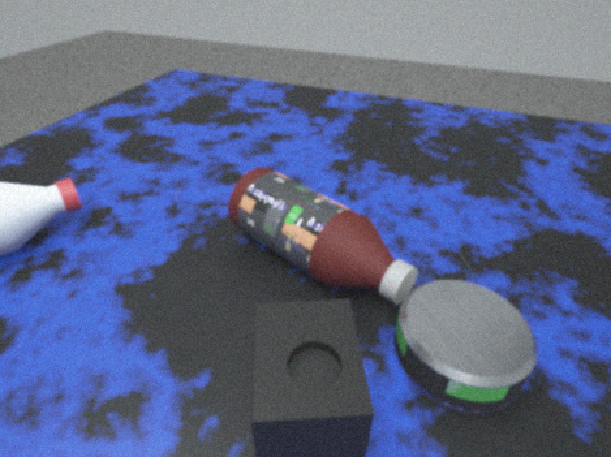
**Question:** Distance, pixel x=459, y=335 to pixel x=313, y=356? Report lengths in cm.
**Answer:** 10.4

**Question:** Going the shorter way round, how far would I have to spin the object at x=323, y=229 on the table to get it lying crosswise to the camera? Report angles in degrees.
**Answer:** 43

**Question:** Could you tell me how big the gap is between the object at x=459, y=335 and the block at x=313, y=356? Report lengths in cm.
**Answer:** 3.9

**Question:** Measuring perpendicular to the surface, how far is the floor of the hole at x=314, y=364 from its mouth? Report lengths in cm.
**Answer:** 0.7

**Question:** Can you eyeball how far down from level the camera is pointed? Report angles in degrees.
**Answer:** 38

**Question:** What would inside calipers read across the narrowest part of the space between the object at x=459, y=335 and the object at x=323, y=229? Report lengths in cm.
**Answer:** 0.4

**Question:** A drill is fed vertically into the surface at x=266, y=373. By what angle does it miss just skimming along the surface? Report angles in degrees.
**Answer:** 90

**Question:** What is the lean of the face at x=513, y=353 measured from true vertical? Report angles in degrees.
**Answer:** 90

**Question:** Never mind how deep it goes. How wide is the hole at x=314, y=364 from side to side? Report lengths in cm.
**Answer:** 2.6

